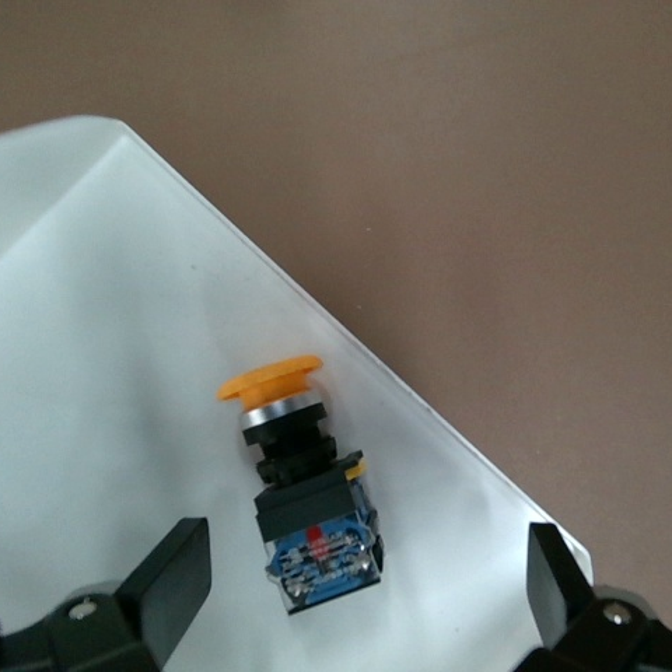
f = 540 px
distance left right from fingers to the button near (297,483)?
1.1 in left.
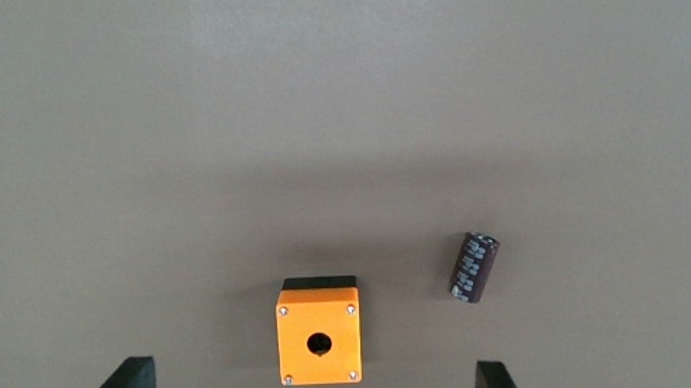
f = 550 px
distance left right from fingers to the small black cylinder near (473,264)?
4.8 in right.
